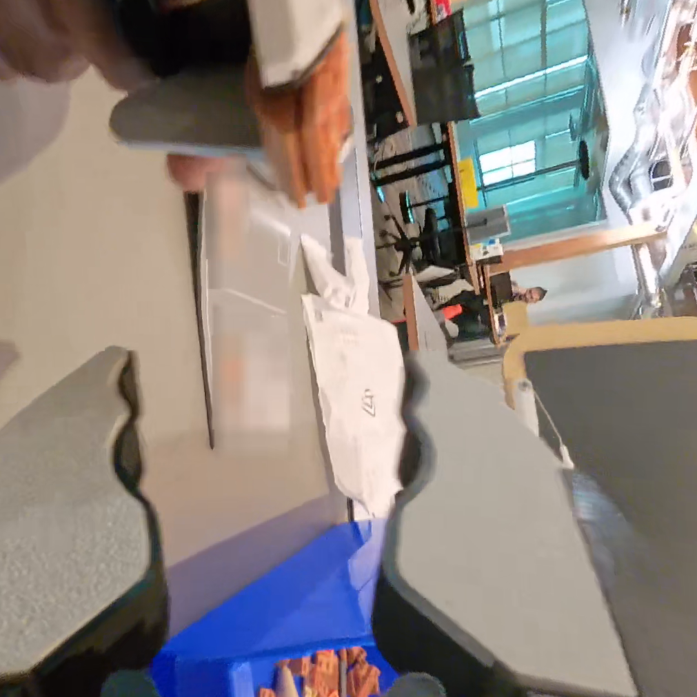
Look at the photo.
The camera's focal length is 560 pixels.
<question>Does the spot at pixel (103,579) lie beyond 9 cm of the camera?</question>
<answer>No.</answer>
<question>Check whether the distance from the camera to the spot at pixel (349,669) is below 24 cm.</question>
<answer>No.</answer>
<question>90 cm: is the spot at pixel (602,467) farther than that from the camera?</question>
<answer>No.</answer>
